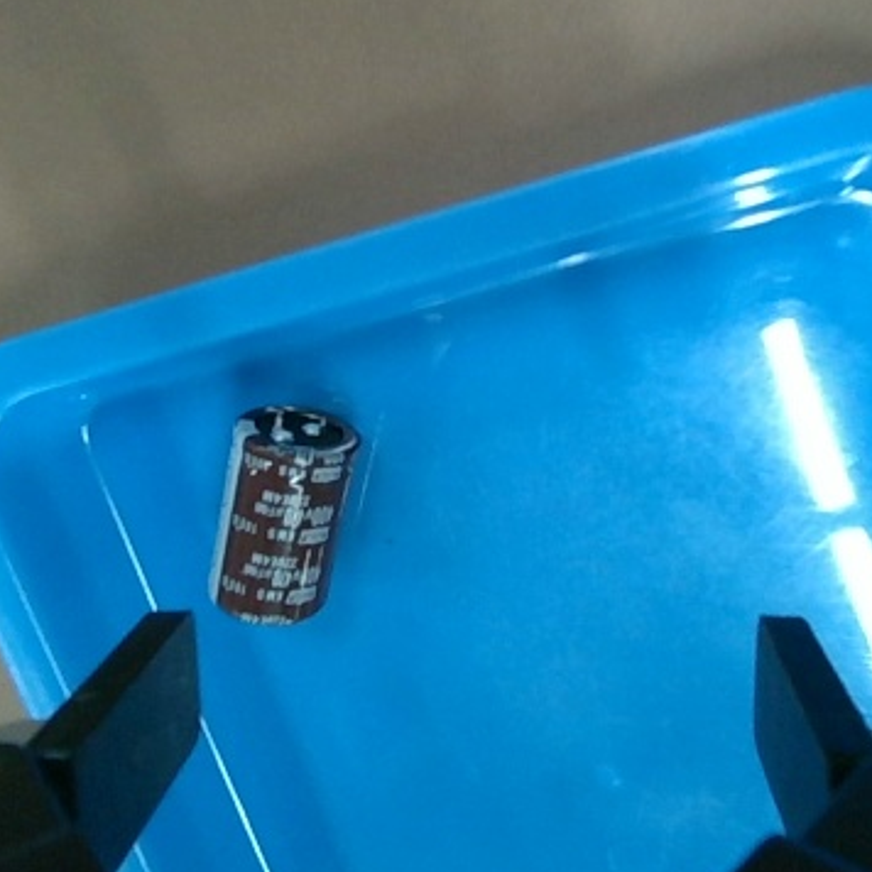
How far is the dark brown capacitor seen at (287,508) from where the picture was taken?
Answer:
About 8.6 inches.
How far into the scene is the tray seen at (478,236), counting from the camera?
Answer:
About 7.9 inches.
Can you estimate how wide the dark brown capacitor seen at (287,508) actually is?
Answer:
About 1.1 inches.
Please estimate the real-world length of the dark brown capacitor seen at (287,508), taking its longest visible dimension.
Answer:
About 2.0 inches.
